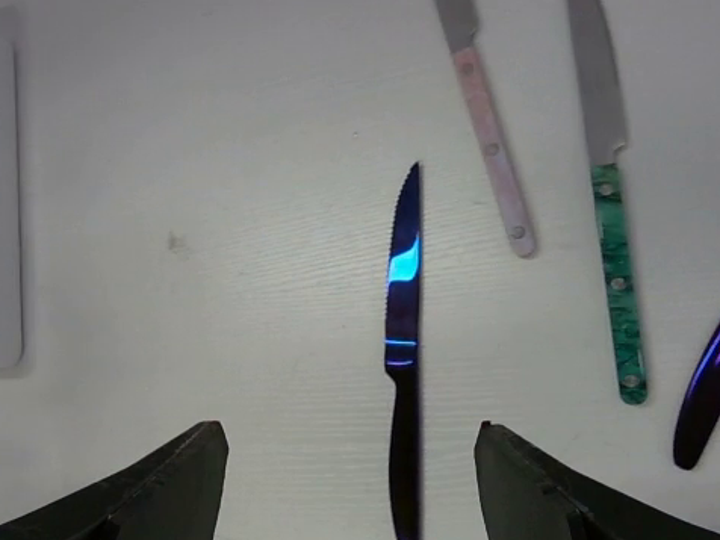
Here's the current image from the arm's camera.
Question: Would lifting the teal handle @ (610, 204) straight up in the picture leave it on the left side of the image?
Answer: no

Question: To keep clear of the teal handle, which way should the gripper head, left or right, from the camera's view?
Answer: left

